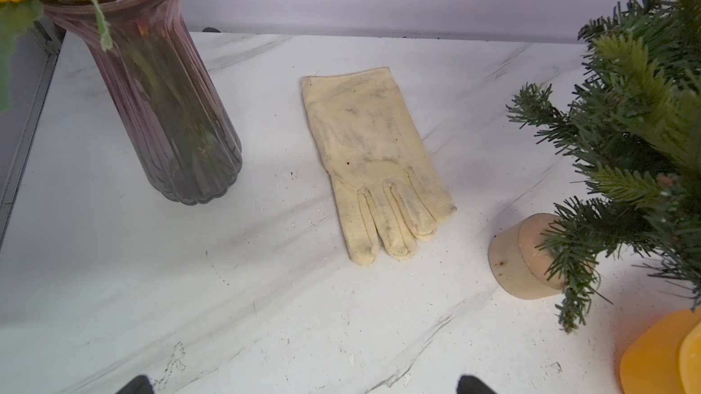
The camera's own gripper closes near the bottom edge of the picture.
Moving forward 0.2 m along where it's aimed, does the hand stay short of the cream fabric glove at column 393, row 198? Format: JSON
Answer:
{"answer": true}
does the gripper need to shift right to line up with the cream fabric glove
Format: JSON
Answer:
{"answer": true}
